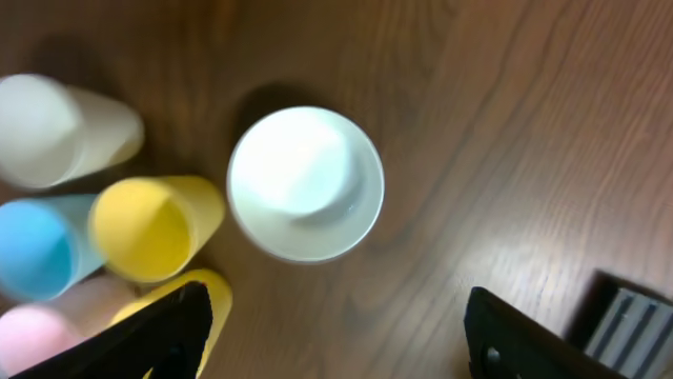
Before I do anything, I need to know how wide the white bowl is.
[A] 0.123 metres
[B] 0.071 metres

[A]

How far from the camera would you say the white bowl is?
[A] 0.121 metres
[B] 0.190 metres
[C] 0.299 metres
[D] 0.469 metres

[C]

